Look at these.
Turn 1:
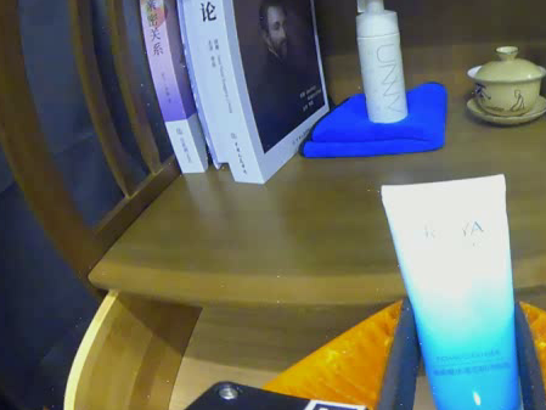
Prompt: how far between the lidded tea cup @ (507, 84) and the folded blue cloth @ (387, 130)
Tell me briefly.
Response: ~4.9 in

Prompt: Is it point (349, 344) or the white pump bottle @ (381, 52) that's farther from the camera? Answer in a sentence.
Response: The white pump bottle @ (381, 52), it's more distant.

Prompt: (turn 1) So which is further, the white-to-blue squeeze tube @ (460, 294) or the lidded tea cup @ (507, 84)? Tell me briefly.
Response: Probably the lidded tea cup.

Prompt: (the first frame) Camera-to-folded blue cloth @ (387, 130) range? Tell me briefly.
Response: Depth: 13.5 in.

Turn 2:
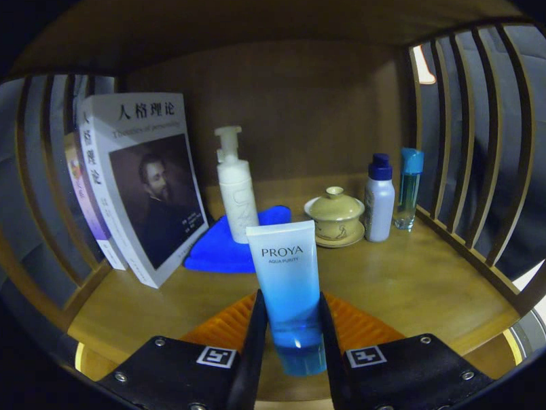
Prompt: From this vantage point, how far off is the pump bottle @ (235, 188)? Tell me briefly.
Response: Somewhere near 10.8 in.

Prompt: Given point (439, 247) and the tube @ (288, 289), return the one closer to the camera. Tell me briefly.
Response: Closer: the tube @ (288, 289)

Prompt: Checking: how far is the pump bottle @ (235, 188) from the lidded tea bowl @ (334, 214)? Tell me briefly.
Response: About 5.0 in, straight-line.

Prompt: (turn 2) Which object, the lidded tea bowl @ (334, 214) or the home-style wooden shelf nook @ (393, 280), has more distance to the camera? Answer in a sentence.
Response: The lidded tea bowl is the more distant one.

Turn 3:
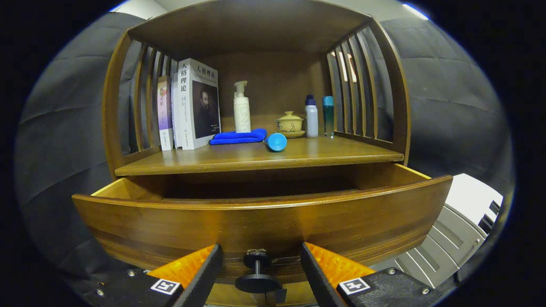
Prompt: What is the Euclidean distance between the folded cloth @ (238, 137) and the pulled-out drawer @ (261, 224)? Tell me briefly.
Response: About 12.7 in.

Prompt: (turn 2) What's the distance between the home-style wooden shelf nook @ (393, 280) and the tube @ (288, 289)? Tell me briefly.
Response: Approximately 6.5 in.

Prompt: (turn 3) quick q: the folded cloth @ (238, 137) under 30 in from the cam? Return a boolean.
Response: true

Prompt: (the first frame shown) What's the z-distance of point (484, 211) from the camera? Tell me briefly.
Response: Somewhere near 4.3 in.

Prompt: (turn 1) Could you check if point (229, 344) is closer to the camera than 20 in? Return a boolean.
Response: true

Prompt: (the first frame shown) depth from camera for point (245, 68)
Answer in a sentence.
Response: That's 12.6 in.

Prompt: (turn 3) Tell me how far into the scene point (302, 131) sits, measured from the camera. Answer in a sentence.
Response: It's 18.5 in away.

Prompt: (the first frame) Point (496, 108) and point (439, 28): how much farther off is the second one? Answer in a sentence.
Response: The gap is 2.8 in.

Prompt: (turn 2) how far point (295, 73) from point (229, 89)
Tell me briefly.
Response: Roughly 4.3 in.

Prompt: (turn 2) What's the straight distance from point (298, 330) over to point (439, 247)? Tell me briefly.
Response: 10.1 in

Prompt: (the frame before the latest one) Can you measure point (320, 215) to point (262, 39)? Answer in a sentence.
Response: That's roughly 12.9 in.

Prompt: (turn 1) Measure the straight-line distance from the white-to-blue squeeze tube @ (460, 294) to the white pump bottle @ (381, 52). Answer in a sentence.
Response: It's about 12.0 in.

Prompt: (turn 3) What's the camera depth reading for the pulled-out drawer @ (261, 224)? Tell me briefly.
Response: Somewhere near 4.7 in.

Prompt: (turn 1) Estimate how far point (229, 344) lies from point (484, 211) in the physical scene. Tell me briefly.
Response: About 12.0 in.

